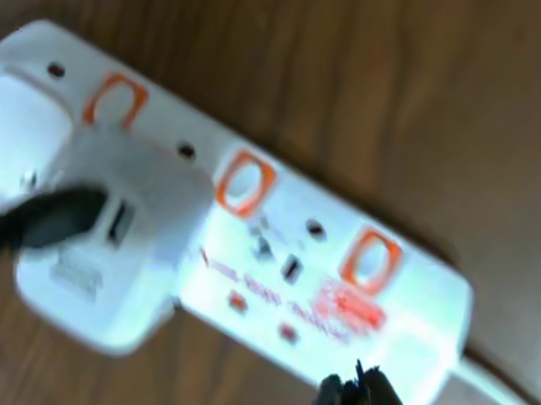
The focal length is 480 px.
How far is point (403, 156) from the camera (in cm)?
18.7
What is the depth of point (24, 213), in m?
0.116
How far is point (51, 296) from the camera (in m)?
0.150
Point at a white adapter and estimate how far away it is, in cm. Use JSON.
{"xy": [98, 283], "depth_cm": 14.7}
